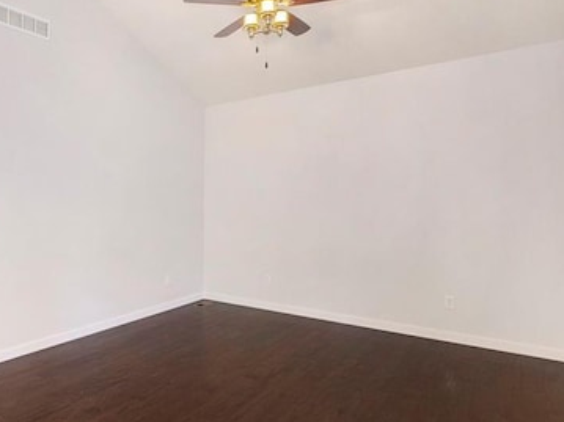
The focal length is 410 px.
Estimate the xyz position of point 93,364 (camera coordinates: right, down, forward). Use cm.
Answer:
(-170, 138, 340)

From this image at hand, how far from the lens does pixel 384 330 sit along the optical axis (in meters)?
4.90

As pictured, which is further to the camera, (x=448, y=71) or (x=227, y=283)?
(x=227, y=283)

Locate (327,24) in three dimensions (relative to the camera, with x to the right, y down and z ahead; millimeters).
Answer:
(401, -1857, 4199)

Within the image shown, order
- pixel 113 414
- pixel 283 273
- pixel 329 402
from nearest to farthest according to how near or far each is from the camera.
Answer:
pixel 113 414 < pixel 329 402 < pixel 283 273

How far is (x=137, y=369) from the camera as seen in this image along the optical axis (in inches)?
133

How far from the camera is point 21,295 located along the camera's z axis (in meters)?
3.44

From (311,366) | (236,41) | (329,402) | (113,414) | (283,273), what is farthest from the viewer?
(283,273)

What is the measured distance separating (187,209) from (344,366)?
3045 millimetres

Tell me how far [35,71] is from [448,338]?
4939 mm

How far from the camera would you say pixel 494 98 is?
14.7 feet

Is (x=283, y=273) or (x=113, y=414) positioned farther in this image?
(x=283, y=273)

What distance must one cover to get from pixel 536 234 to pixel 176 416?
3.65m

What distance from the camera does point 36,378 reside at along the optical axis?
303cm

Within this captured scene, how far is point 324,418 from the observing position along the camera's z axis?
2885 millimetres

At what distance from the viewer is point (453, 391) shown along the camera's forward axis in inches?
137

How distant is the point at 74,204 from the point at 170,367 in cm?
194

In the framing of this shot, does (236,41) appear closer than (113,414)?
No

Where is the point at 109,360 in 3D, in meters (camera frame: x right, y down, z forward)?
(-1.61, 1.38, 3.53)

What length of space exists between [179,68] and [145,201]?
5.96 feet

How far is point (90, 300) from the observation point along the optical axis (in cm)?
417

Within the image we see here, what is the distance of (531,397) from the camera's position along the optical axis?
3.46 m

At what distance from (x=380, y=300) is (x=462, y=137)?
1.95 metres
